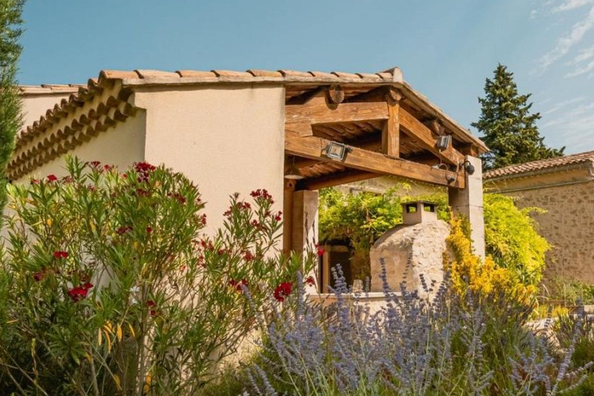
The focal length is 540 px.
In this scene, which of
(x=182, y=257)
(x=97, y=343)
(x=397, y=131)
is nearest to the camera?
(x=97, y=343)

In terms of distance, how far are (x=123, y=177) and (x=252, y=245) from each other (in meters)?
1.45

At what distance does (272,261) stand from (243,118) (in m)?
2.19

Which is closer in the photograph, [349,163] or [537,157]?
[349,163]

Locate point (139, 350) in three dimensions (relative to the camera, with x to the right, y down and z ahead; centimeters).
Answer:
(-100, 101, 379)

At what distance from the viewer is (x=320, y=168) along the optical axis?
939cm

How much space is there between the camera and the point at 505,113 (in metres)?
25.4

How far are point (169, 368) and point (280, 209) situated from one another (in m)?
2.34

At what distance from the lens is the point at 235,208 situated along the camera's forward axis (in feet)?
14.8

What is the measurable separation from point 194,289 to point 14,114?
5.51ft

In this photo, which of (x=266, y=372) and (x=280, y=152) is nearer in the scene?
(x=266, y=372)

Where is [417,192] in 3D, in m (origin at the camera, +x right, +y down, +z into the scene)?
(2.74, -0.13, 11.79)

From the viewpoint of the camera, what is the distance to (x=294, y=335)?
2.80 m

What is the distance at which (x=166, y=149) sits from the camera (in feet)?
18.3

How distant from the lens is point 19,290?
12.4ft

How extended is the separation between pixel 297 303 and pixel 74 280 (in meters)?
1.42

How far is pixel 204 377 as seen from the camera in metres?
4.52

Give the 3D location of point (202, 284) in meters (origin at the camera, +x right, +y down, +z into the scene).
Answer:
(-0.66, 0.65, 4.19)

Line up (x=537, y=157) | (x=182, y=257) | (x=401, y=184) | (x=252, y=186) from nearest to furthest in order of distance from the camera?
(x=182, y=257), (x=252, y=186), (x=401, y=184), (x=537, y=157)

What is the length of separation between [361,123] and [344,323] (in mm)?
5389

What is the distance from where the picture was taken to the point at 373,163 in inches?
279

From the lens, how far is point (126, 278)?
354 cm

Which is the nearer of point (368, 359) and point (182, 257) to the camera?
point (368, 359)
